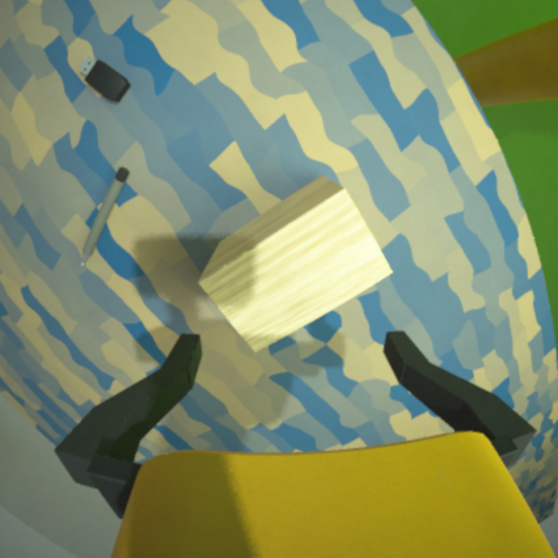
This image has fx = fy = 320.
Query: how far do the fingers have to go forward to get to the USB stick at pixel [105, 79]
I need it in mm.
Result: 108 mm
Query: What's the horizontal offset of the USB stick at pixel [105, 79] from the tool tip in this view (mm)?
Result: left by 122 mm
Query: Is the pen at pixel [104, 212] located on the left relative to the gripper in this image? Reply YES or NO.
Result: YES
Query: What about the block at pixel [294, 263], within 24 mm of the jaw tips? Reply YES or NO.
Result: NO
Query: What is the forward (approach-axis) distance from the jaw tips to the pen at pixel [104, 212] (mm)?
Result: 110 mm
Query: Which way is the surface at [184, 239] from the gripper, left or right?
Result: left
